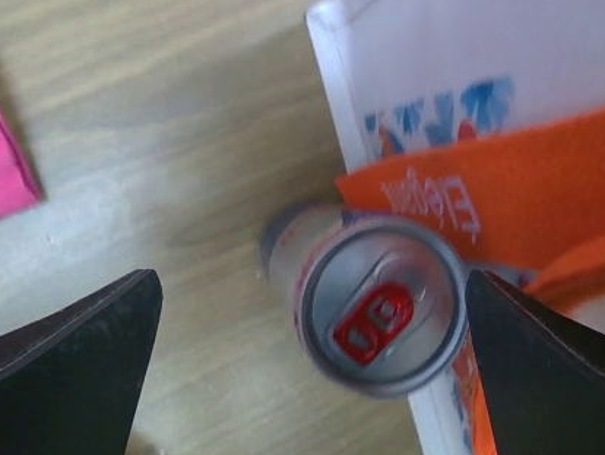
1. What's the depth to the spot at pixel (412, 189)? Reply in plain English.
It's roughly 21.2 cm from the lens.
2. Tell me how far it is between the spot at pixel (412, 189) and the spot at pixel (423, 214). Reply in plain English.
The distance is about 1.0 cm.
3. Is it the case that the spot at pixel (423, 214) lies farther from the camera than the spot at pixel (22, 231)? True or false?
false
4. The spot at pixel (79, 389): less than 7.2 cm from camera? True or false?
false
5. what is distance of the spot at pixel (412, 401) to the camera
Reply in plain English.
That's 30.8 cm.
6. Looking at this photo, what's the depth of the spot at pixel (56, 53)? Reply in plain English.
Close to 26.6 cm.
